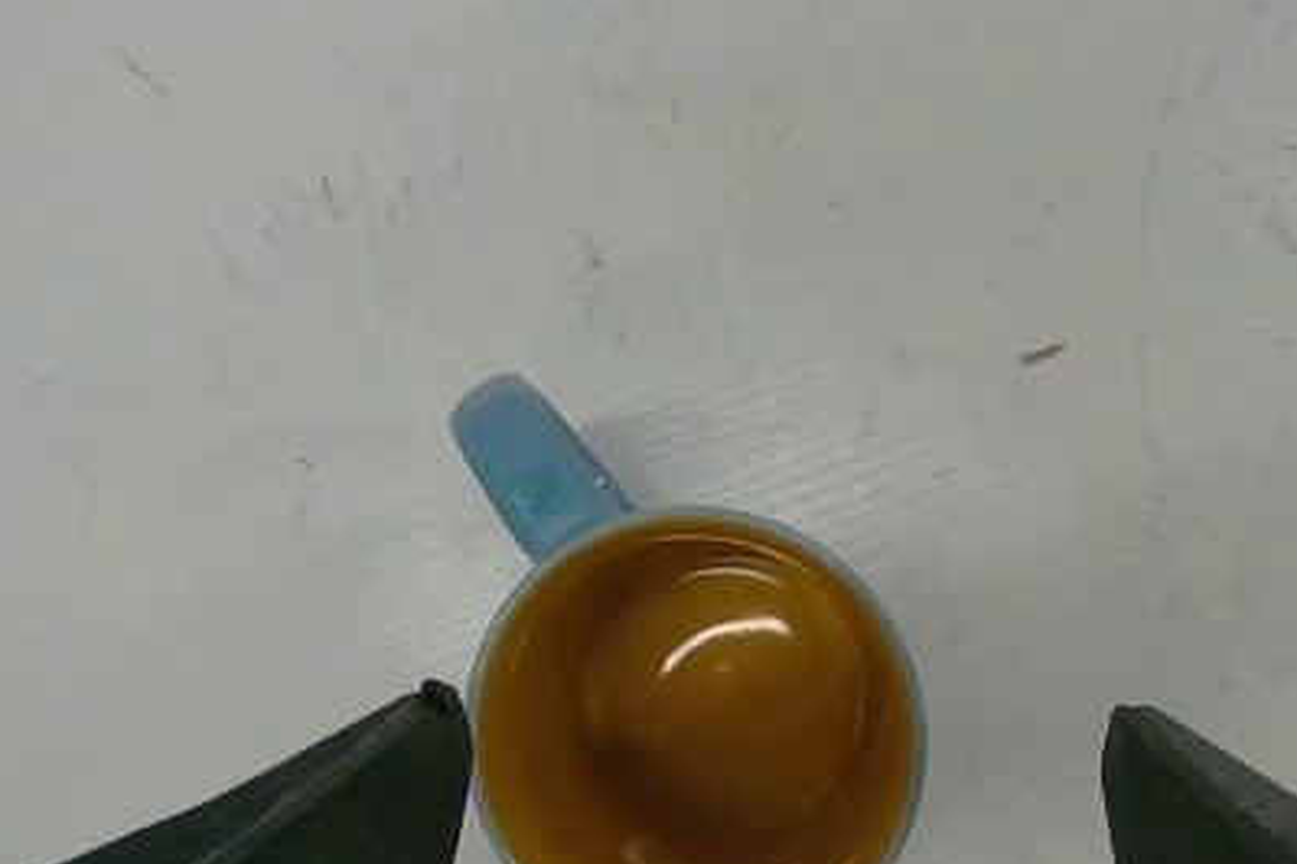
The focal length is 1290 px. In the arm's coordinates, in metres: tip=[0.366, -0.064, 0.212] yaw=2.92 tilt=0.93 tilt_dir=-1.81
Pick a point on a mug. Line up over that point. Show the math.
Mug: pixel (699, 741)
Going straight down, the gripper lands at: (790, 692)
Gap right in the picture ≈ -0.018 m
Gap up in the picture ≈ -0.010 m
Picture right, in the arm's axes = (cos(yaw), sin(yaw)) = (cos(2.92), sin(2.92)) = (-0.976, 0.220)
Picture up, in the arm's axes = (-sin(yaw), cos(yaw)) = (-0.220, -0.976)
Move = gap right × picture right + gap up × picture up = -0.018 × (-0.976, 0.220) + (-0.010) × (-0.220, -0.976) = (0.020, 0.006) m
New position = tip + move = (0.366, -0.064) + (0.020, 0.006) = (0.386, -0.058) m
Distance to move = √(0.020² + 0.006²) = 0.021 m
Lined up already (within 0.02 m)? 0.021 ≥ 0.02, so no
